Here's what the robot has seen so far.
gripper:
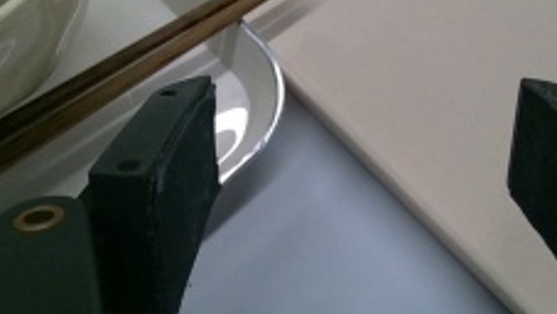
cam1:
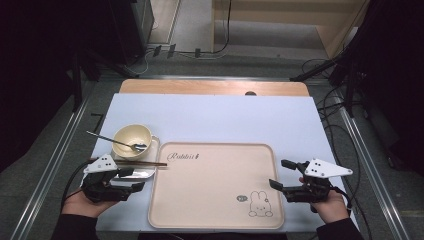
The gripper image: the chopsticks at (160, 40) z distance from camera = 0.165 meters
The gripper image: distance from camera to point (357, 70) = 0.190 meters
